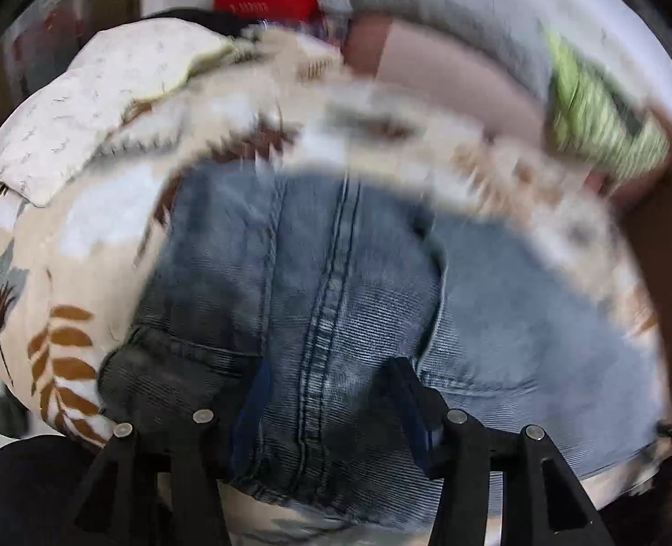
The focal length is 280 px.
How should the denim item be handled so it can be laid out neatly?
Hold it by two spread-out points along its edge and gently pull it flat.
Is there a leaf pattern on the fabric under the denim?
Yes, there is.
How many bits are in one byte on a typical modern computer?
Eight bits
how much behind pixel (337, 465) is the jeans @ (329, 271)
Use centimetres.
The jeans @ (329, 271) are more remote from the camera than pixel (337, 465) by 3.7 cm.
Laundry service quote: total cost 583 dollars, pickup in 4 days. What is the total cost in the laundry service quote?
The total cost is 583 dollars.
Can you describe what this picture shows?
Two black grippers are at a faded blue-grey denim garment lying on cream fabric with a leaf print, with other cloth items behind it.
